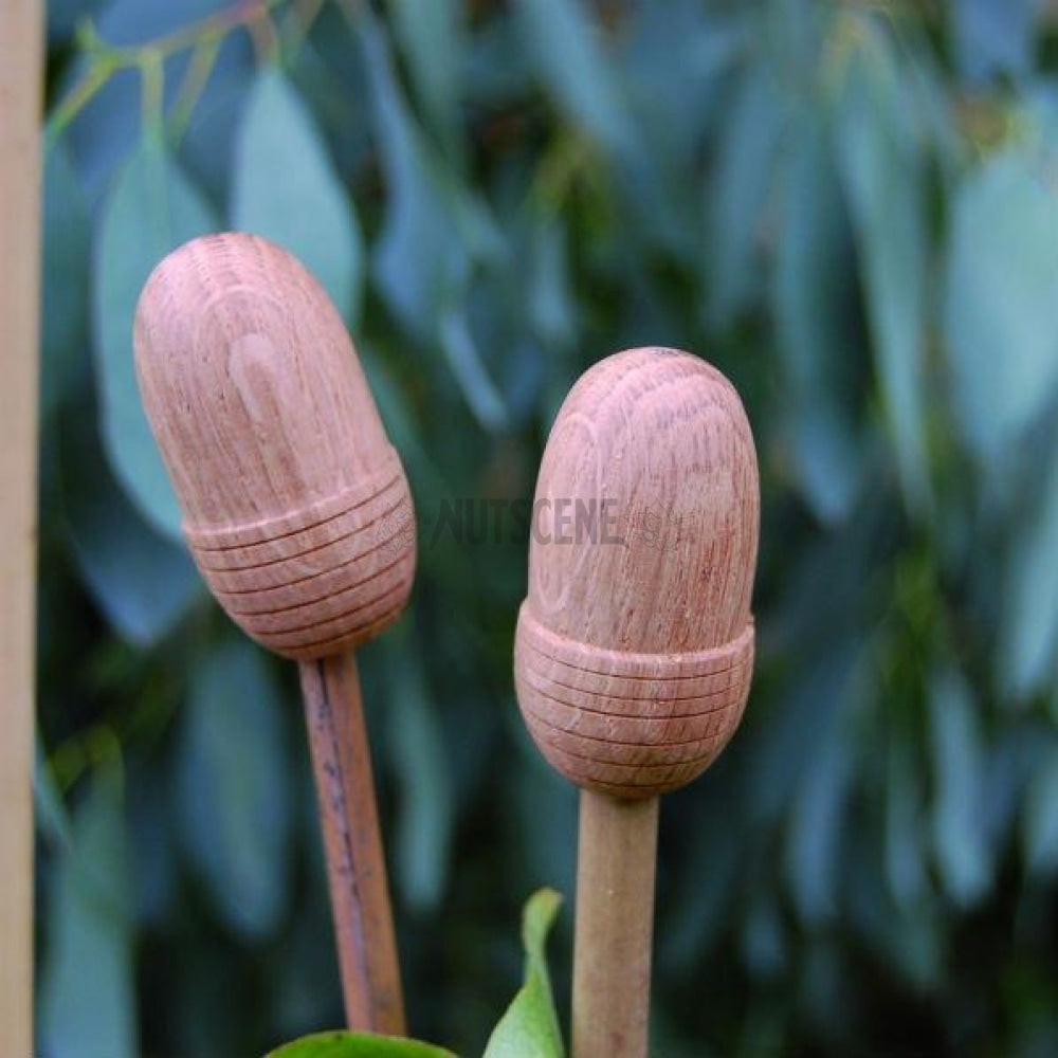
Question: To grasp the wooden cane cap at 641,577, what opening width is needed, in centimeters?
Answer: 2.8 centimeters

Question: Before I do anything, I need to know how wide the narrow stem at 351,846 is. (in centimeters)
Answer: 0.8 centimeters

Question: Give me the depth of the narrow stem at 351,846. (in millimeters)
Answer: 316 millimeters

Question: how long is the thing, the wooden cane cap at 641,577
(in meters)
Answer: 0.056 meters

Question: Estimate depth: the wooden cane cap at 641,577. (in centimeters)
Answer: 28.1 centimeters

